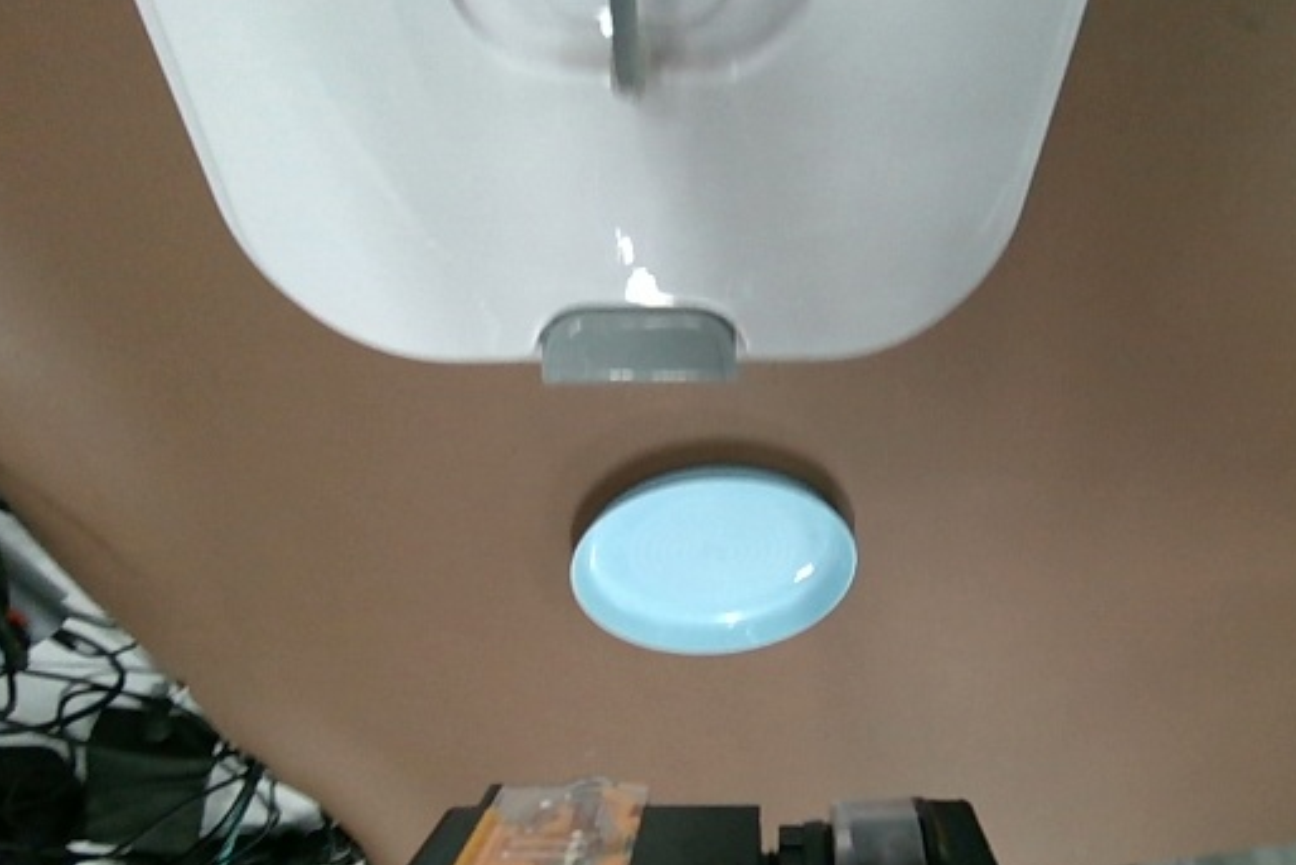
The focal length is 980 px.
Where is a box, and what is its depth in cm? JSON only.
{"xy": [339, 152], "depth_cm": 26.3}
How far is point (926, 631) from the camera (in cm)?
73.7
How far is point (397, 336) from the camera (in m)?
0.309
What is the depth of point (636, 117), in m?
0.263
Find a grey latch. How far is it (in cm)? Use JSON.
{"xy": [641, 344], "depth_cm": 31.6}
